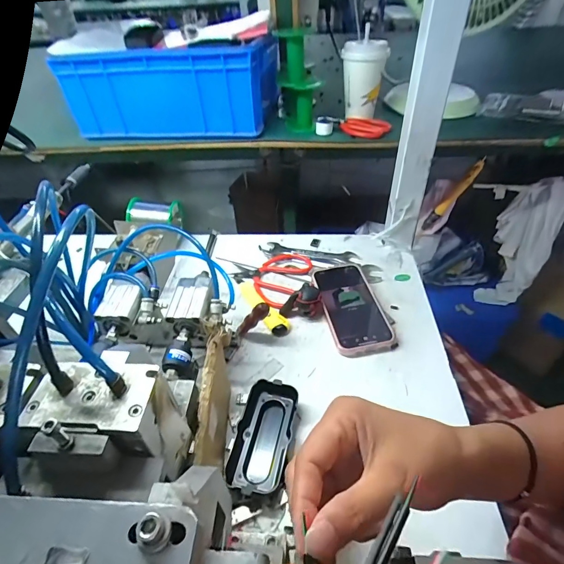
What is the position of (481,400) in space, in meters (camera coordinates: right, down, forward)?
(0.275, 0.164, 0.496)

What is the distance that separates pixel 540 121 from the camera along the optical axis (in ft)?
1.898

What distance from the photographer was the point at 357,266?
555 millimetres

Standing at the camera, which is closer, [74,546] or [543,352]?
[74,546]

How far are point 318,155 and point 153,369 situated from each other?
0.524 m

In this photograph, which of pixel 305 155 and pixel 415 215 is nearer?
pixel 415 215

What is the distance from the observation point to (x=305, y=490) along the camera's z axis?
18.4 centimetres

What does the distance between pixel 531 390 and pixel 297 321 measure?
1157mm

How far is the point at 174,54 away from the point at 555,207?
83.1cm

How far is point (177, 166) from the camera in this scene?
6.087 feet

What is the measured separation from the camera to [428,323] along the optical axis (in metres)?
0.473

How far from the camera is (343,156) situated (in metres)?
0.626

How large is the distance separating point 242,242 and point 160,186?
5.163 ft

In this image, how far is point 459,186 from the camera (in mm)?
768

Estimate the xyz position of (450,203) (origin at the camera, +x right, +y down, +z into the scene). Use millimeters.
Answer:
(373, -173, 798)

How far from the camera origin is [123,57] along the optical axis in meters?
0.541

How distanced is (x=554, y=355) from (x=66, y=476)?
1.417 meters

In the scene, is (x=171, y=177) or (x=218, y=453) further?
(x=171, y=177)

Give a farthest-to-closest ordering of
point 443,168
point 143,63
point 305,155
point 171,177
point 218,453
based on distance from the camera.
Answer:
point 171,177 > point 443,168 > point 305,155 > point 143,63 > point 218,453

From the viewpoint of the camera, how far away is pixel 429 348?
0.447 meters

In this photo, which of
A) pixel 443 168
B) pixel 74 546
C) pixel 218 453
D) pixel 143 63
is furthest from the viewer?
pixel 443 168

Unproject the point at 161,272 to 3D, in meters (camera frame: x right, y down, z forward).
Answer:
(-0.189, -0.015, 0.567)

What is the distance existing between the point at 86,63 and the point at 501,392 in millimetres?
788
